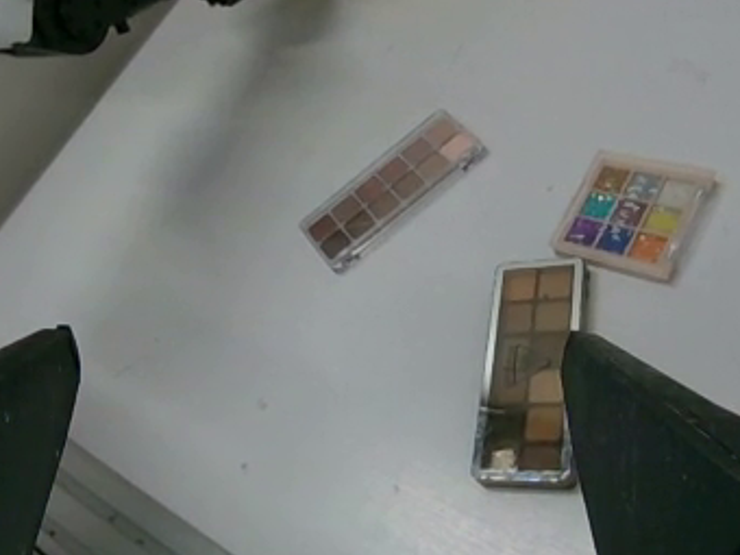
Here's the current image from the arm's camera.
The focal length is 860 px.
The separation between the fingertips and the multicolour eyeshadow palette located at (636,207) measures 378 mm.
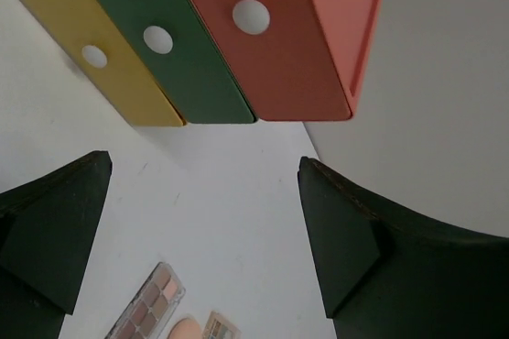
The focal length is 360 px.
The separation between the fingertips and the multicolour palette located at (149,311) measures 292 mm.
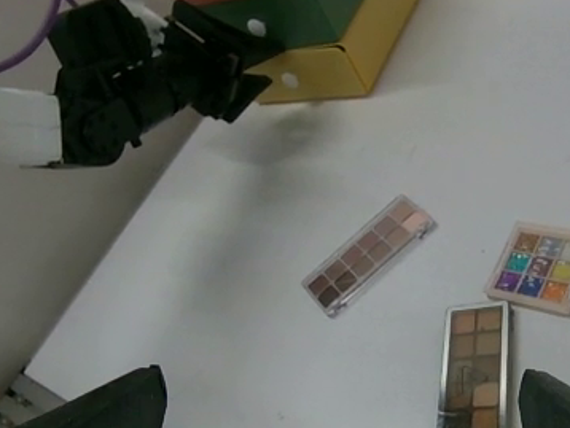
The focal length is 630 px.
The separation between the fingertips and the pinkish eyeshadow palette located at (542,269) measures 373 mm.
